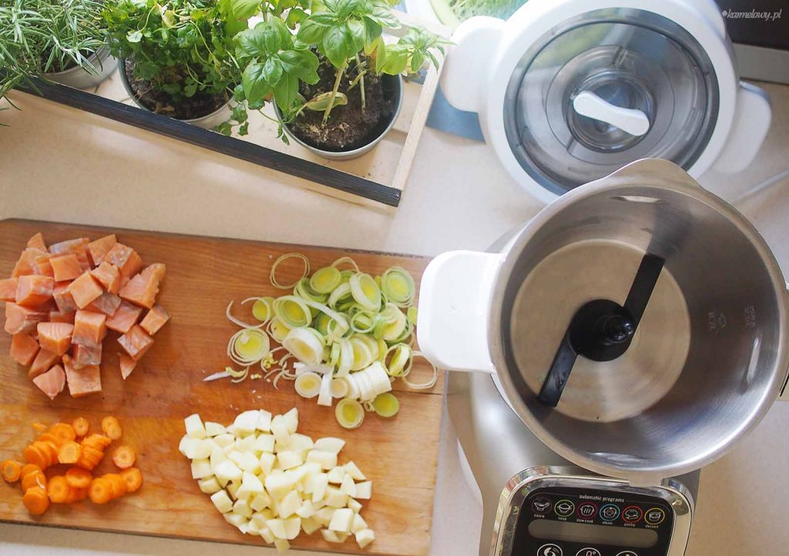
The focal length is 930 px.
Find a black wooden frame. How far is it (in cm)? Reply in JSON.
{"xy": [217, 142], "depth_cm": 90.1}
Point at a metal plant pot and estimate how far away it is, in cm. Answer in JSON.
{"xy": [373, 141], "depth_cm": 91.0}
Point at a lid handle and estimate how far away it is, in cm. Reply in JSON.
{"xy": [612, 113], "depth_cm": 80.8}
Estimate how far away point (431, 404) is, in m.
0.948
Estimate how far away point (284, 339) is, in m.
0.932
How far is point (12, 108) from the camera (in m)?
0.975
